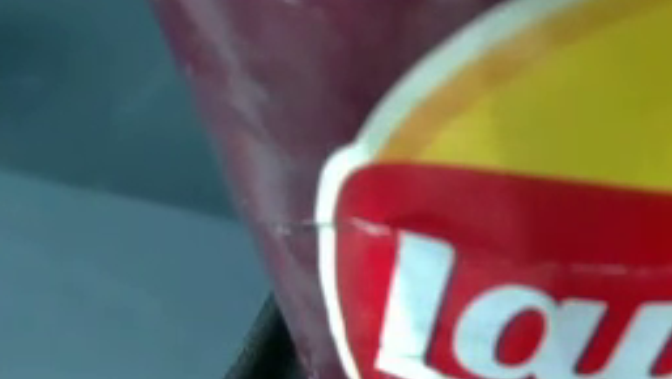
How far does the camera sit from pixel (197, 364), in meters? 0.371 m.
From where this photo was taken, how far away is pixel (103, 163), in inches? 17.7 in.
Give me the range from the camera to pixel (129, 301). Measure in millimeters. 394 mm.
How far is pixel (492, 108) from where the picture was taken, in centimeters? 4.3 cm.
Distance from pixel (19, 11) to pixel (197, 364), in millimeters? 268 mm.
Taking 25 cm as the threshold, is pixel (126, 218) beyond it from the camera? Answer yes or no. Yes.
